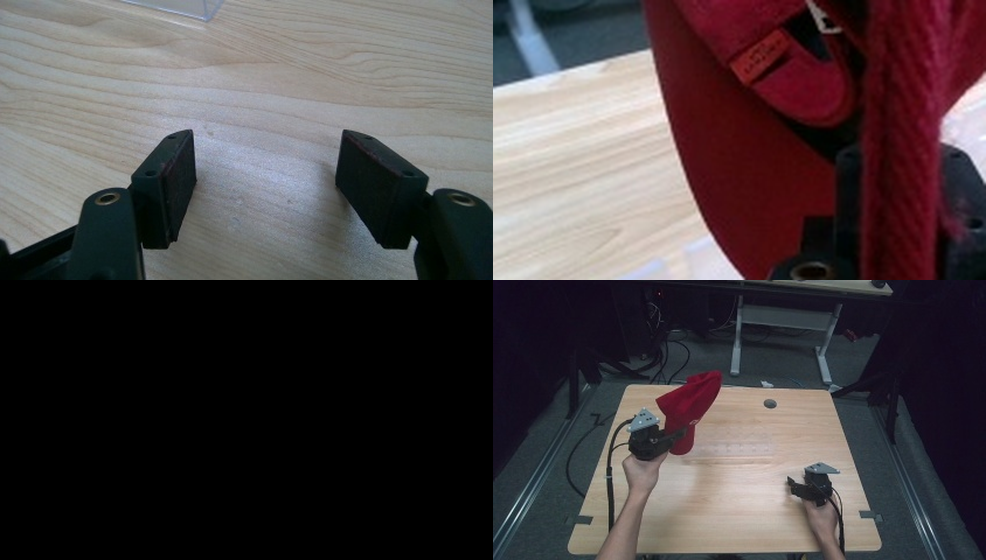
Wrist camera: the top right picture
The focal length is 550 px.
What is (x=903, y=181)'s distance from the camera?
6.0cm

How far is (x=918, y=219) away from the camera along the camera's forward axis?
0.197ft

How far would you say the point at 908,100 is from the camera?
58 mm

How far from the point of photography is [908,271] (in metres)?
0.061

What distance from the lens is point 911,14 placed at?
5.5 cm

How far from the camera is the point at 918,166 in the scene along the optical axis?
5.9 cm
